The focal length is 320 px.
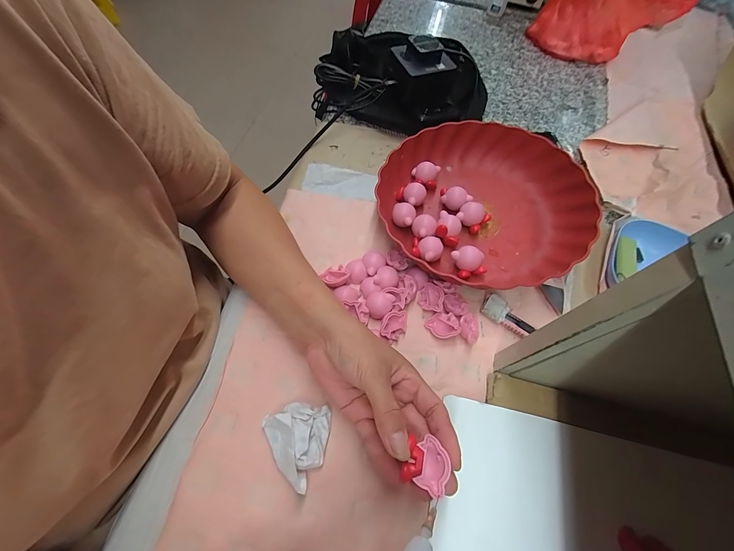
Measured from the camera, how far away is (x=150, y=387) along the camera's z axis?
0.800 ft

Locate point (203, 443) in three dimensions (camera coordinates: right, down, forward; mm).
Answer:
(-142, 145, 275)

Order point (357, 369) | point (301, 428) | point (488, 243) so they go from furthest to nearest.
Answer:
point (488, 243) → point (301, 428) → point (357, 369)

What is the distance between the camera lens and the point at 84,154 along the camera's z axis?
0.182m

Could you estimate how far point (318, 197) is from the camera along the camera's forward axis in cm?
41.2

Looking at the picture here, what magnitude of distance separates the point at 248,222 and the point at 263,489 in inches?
9.48

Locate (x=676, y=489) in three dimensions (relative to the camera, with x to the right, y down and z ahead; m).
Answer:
(0.280, 0.193, 0.287)

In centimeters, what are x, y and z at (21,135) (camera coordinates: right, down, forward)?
(-16.9, -6.8, 15.5)

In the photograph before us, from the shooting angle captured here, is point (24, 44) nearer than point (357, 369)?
Yes

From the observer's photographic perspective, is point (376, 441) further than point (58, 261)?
Yes

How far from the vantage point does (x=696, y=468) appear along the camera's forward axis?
0.959 feet

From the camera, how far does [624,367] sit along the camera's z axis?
0.290m

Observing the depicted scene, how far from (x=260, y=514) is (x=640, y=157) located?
703 millimetres

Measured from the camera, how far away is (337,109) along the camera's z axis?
493 mm

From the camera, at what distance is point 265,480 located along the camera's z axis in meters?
0.269

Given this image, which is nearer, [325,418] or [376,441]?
[376,441]

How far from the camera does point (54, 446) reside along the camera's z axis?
0.184 m

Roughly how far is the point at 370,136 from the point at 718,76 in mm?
666

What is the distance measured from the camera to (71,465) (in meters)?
0.193

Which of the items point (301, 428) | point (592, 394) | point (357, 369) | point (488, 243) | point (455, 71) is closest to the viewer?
point (357, 369)

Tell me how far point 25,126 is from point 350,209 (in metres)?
0.291

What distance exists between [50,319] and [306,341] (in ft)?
0.540

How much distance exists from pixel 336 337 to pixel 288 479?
0.407 ft
